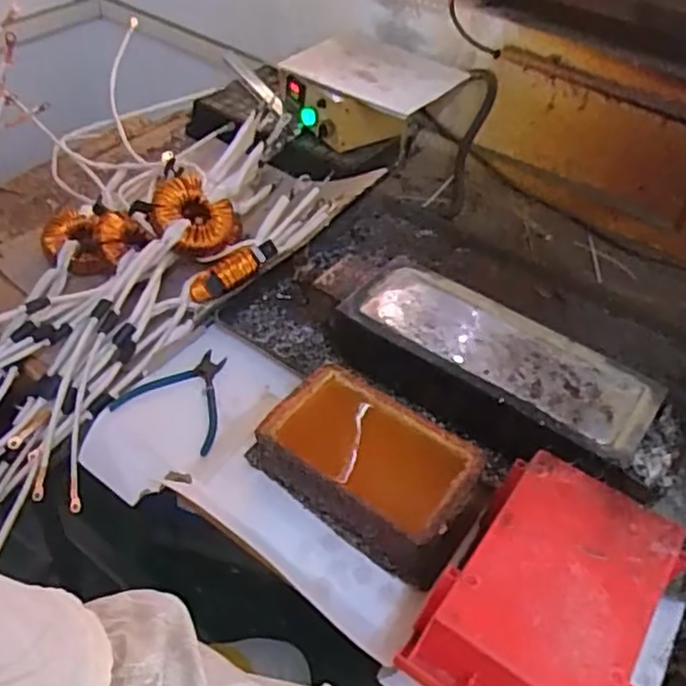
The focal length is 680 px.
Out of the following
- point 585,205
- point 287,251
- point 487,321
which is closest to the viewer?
point 487,321

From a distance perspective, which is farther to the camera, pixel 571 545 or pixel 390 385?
pixel 390 385

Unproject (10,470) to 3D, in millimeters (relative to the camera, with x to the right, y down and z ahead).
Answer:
(-388, 149, 752)

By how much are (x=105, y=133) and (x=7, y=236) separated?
308mm

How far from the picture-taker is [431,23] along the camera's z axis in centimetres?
114.9

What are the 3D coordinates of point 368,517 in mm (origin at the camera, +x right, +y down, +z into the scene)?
(23, 163, 634)

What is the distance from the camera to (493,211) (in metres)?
1.139

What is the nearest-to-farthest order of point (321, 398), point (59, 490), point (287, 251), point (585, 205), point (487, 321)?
point (321, 398) < point (487, 321) < point (287, 251) < point (585, 205) < point (59, 490)

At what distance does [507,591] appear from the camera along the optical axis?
53.5 cm

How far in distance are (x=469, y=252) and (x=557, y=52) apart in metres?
0.342

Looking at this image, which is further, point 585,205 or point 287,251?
point 585,205

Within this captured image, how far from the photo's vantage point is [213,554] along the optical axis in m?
1.393

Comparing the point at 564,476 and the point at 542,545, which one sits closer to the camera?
the point at 542,545

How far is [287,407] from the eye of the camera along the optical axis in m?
0.700

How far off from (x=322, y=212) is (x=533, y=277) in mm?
307

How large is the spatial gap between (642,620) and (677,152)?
2.490 ft

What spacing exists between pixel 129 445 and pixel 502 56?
2.776 feet

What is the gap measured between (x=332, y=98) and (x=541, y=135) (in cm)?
35.6

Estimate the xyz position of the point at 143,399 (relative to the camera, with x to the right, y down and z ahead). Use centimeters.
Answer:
(-23.0, 6.5, 76.2)

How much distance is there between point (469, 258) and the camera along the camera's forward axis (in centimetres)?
102.4

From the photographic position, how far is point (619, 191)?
113.4 cm

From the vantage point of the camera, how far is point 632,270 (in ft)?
3.530

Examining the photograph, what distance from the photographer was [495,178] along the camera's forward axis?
1.199 meters
